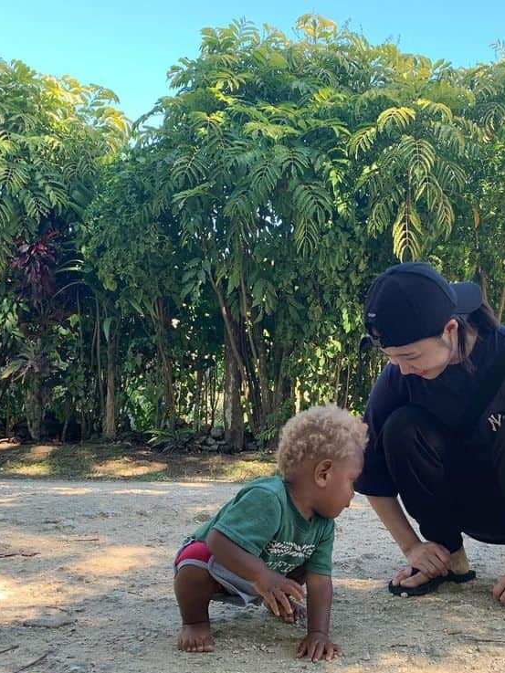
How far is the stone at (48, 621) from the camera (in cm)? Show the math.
Opposite edges: (22, 625), (75, 620)
Physical size ≈ 17.2 cm
Size in pixels = sqrt((75 - 22)^2 + (625 - 620)^2) = 53 px
Focal length ≈ 810 px
Depth = focal length * physical size / size in pixels = 810 * 17.2 / 53 = 262.9 cm
